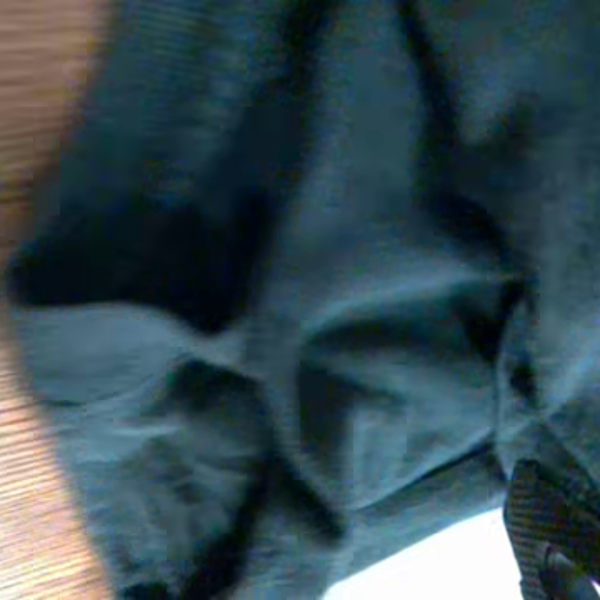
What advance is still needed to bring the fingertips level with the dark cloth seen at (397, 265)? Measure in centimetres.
3.7 centimetres
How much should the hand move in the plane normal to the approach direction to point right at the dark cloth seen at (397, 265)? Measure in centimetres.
Right: 3.3 centimetres / up: 2.8 centimetres
